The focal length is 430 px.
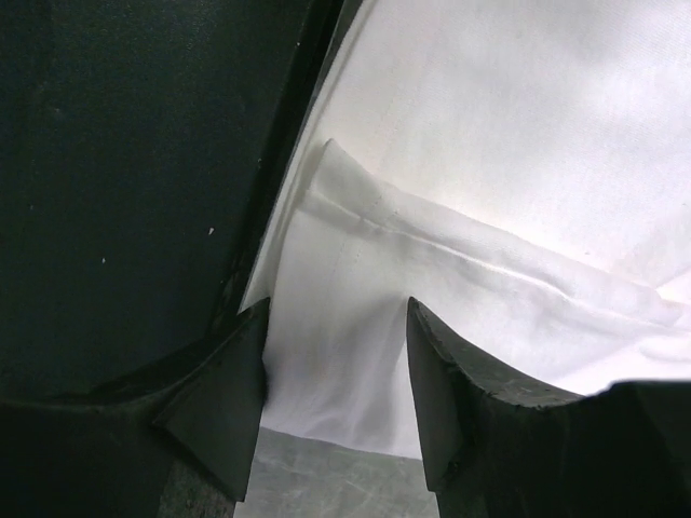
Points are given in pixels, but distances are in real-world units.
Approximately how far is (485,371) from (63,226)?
5.07 inches

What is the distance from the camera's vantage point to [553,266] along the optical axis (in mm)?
153

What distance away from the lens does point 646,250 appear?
16.0 cm

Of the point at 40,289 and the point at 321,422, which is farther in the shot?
the point at 321,422

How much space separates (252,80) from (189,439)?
0.097 metres

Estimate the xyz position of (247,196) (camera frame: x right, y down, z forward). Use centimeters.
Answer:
(-3.4, -1.9, 13.5)

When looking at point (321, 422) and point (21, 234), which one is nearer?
point (21, 234)

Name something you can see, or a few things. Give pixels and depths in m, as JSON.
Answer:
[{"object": "white t-shirt", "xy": [507, 141], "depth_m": 0.139}]

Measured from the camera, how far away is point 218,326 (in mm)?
150

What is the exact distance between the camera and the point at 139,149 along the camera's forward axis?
12.5 cm

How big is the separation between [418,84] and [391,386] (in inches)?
4.23

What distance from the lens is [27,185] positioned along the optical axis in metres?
0.124

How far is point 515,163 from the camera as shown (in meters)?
0.142

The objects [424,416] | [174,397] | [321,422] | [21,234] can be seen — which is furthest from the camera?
[321,422]

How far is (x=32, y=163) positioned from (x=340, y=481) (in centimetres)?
16.8

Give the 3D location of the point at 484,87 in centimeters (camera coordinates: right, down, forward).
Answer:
(4.1, -5.3, 13.2)

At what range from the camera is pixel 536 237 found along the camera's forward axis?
0.498 feet

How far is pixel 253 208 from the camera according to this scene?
137 mm
